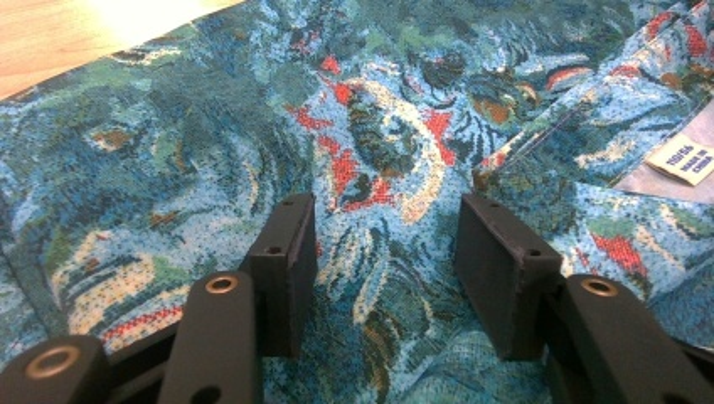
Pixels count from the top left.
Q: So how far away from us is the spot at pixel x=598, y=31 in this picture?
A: 17.6 centimeters
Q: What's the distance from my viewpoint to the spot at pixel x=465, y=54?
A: 15.6 centimeters
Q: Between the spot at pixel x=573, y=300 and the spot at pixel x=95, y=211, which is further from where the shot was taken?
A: The spot at pixel x=95, y=211
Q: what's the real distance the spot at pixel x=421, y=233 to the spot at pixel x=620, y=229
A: 5.3 centimeters
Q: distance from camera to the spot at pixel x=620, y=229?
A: 9.7 centimeters
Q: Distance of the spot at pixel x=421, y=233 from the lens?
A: 11.3 centimeters
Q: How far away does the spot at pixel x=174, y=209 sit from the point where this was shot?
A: 10.7 centimeters
